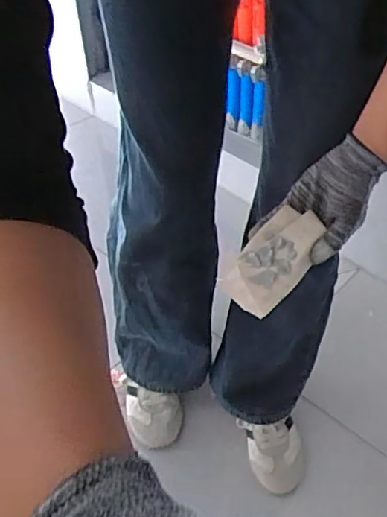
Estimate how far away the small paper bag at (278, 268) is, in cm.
54.2
